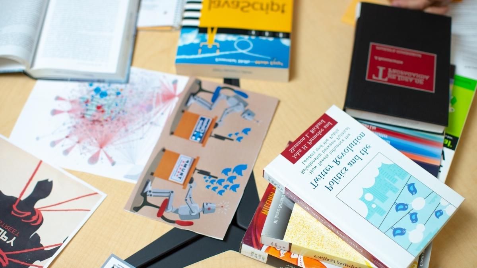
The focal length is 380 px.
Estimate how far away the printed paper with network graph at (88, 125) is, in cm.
81.0
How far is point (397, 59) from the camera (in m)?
0.792
